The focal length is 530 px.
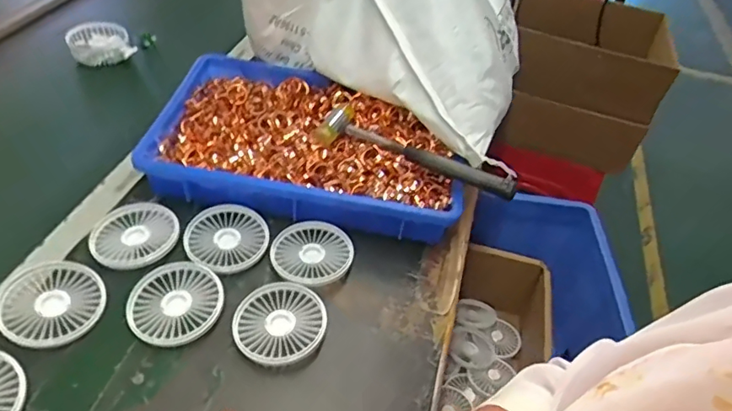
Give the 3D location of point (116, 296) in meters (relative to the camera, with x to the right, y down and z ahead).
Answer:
(-0.241, 0.088, 0.512)

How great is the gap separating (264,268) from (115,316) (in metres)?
0.148

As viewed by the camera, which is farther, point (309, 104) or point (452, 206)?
point (309, 104)

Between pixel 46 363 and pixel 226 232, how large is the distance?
20.4 centimetres

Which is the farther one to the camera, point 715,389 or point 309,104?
point 309,104

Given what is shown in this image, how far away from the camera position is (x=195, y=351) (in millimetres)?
492

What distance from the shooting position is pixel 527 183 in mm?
1280

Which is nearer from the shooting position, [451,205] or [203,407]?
[203,407]

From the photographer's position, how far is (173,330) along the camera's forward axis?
49.2 centimetres

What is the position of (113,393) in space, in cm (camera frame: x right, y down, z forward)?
(-21.6, 16.1, 45.4)

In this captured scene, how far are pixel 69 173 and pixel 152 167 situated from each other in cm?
31.5

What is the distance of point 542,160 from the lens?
1.190m

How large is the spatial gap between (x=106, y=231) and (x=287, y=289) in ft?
0.679

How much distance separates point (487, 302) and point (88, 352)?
72.7 centimetres

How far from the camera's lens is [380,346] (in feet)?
1.712

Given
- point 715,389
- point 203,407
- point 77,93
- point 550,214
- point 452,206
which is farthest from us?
point 550,214

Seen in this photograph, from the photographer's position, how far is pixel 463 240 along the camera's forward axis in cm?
62.9

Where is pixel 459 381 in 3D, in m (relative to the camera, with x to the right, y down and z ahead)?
(0.157, 0.298, 0.891)

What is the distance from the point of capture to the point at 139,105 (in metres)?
0.829

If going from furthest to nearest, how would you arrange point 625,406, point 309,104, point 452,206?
point 309,104
point 452,206
point 625,406

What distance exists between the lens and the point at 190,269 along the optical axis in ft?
1.779

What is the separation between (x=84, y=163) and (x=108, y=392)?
0.470m

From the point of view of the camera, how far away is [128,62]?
0.833 m
